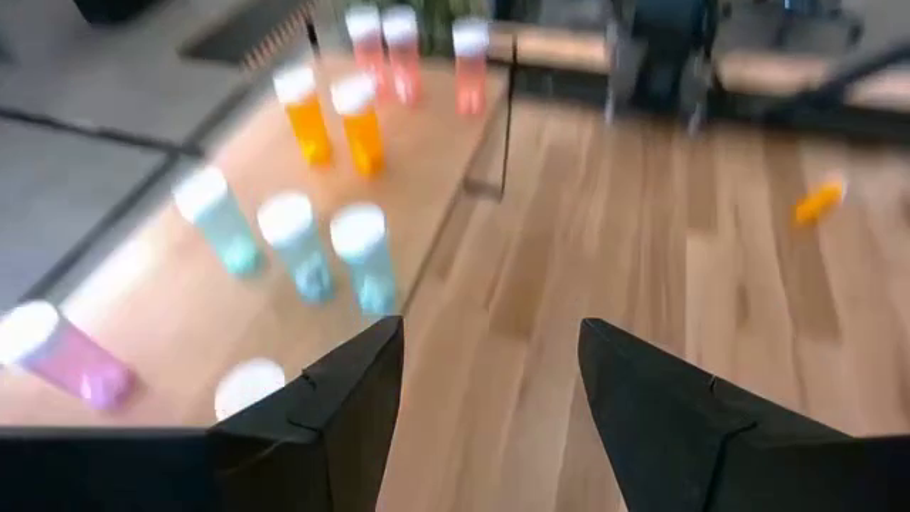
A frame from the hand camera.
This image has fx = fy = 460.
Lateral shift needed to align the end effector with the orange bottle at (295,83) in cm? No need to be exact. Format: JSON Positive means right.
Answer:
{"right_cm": -12}
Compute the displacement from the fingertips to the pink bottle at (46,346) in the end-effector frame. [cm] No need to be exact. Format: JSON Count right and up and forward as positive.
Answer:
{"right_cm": -18, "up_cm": -4, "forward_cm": 7}
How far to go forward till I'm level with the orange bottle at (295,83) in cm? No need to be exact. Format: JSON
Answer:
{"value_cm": 23}
